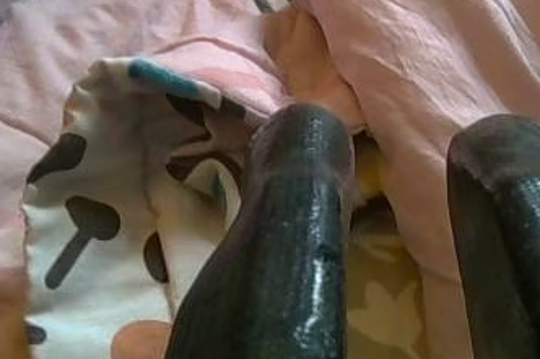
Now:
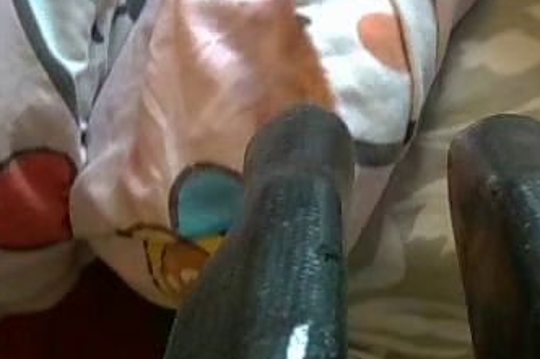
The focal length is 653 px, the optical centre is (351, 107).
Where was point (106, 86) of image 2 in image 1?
out of view
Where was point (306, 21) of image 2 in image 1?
[37, 336]
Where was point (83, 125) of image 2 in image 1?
out of view
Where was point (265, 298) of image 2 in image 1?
on the gripper
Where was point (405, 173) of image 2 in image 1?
out of view
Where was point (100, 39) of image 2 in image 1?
out of view
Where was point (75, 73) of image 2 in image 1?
out of view
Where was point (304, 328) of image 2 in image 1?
on the gripper
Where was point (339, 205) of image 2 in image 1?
on the gripper
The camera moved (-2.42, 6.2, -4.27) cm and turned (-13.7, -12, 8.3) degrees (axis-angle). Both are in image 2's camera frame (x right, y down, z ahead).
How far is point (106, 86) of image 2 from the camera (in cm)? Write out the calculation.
In image 1: out of view, so can't triangulate
Depth: about 33.0 cm
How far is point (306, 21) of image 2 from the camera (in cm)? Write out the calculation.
In image 1: (37, 336)
Lens distortion: small
Corrected for the turn = (37, 336) rotated by (13.7, 12, -8.3) degrees = (225, 190)
Parallax in y = 190 - 21 = 169 px
Pixels from centre = 190 - 107 = 83 px
Depth = (focal length * move down - pixels from centre * move ahead) / parallax = (653 * 6.2 - 83 * (-4.27)) / 169 = (4048.6 - (-354.41)) / 169 = 4403.01 / 169 = 26.1 cm
